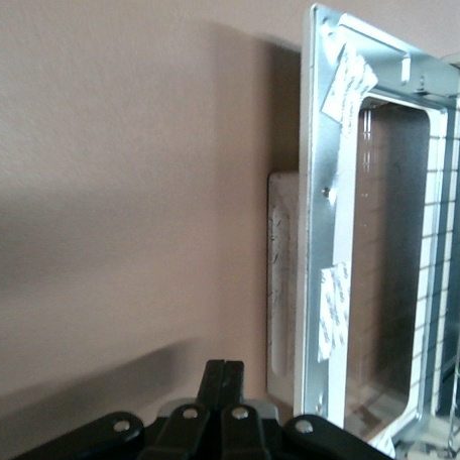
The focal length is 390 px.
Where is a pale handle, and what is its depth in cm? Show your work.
Location: (280, 293)
Edge pixels: (280, 399), (283, 172)
Span in pixels = √((283 − 280)² + (399 − 172)²) = 227 px
Physical span ≈ 13.5 cm
Distance from the camera = focal length × physical span / span in pixels = 390 × 13.5 / 227 = 23.2 cm
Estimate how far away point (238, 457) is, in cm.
8.1
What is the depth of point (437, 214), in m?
0.29
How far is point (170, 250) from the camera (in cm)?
17.8
